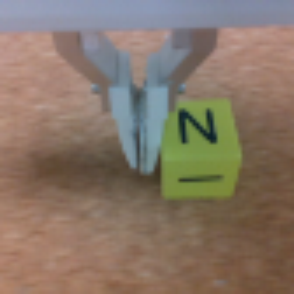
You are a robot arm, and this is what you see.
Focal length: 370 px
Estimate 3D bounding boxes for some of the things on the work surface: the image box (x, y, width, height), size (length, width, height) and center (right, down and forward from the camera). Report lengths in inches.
1. yellow-green cube: [161, 98, 81, 102]; [1.5, 1.4, 1.4]; [1.0, 0.1, 7.0] in

